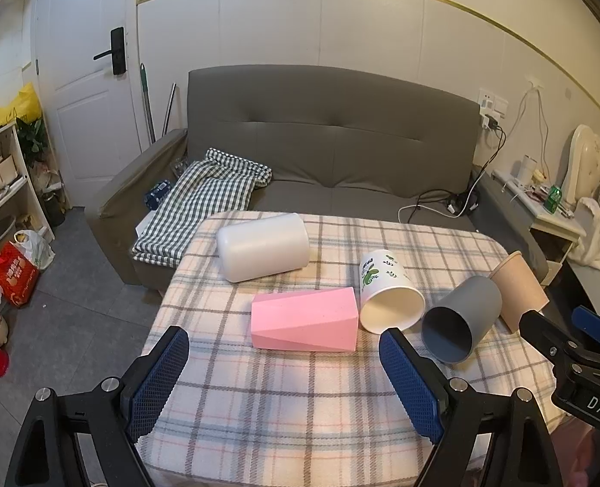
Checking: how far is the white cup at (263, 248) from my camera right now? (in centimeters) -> 29.6
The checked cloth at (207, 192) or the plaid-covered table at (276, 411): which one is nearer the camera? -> plaid-covered table
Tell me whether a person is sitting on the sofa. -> No, nobody is.
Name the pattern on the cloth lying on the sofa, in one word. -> checked
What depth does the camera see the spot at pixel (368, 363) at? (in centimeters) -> 24.8
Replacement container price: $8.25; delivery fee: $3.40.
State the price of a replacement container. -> $8.25
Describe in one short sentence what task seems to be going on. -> A gripper seems to be about to pick up or arrange the containers lying on their sides.
